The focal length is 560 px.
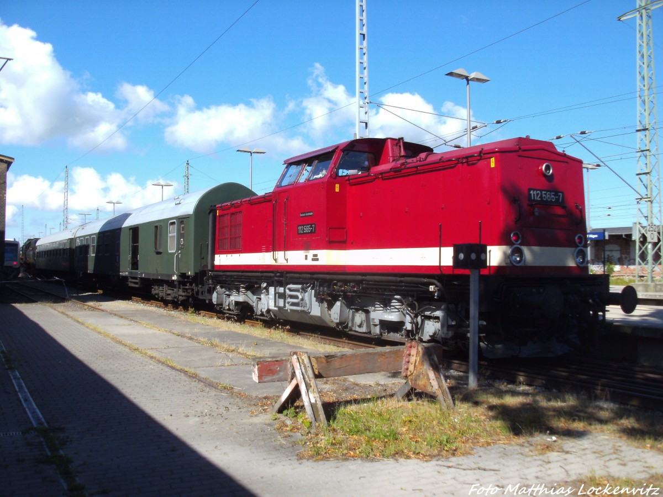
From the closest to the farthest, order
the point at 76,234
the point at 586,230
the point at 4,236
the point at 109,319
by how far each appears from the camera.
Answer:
the point at 586,230, the point at 109,319, the point at 4,236, the point at 76,234

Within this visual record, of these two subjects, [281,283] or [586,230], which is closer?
[586,230]

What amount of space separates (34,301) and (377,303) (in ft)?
57.1

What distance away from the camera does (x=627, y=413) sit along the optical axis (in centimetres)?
628

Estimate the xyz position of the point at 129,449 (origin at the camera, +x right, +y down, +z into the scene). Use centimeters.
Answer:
(-182, 181, 507)

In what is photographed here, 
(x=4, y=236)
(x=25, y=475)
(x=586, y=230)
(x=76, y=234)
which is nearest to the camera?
(x=25, y=475)

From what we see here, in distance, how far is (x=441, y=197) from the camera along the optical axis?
30.3ft

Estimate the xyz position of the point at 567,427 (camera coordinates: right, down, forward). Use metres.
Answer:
(2.40, 1.82, 5.75)

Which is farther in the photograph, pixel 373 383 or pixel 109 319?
pixel 109 319

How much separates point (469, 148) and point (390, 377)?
3.96 meters

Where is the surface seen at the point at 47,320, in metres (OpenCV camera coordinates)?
(-7.78, 1.98, 15.48)

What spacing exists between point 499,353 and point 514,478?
4207mm

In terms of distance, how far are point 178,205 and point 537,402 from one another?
14452mm

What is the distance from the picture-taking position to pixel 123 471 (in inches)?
178

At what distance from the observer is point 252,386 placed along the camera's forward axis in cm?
759

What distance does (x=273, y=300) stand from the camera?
13.4m

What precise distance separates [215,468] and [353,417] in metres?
1.68

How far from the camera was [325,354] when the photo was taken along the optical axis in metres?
6.19

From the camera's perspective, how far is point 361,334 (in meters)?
11.1

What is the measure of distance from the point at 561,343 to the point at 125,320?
11425mm

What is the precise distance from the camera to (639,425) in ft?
19.1

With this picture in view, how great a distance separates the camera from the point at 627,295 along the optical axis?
879cm

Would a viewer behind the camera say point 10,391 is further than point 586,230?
No
